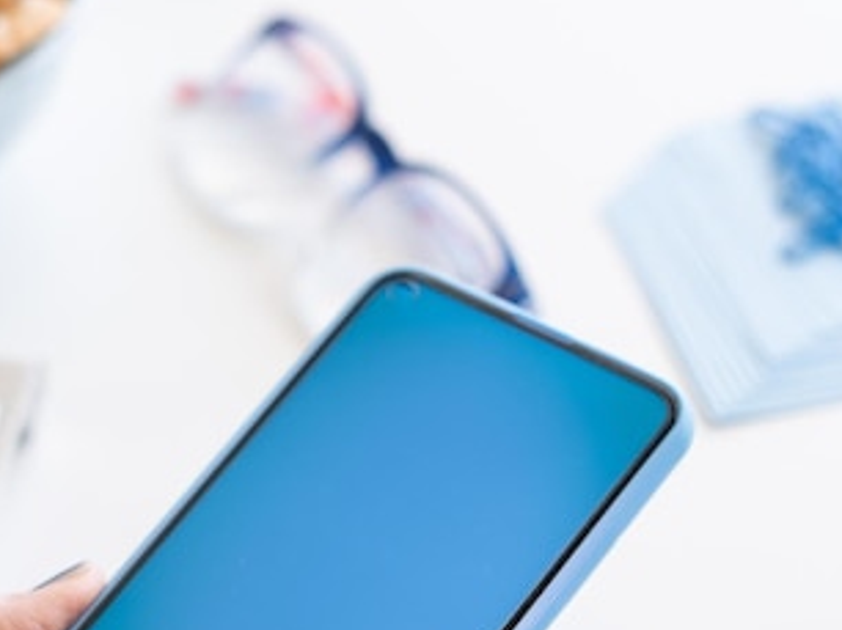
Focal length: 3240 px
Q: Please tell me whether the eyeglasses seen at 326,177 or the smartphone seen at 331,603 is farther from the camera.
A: the eyeglasses
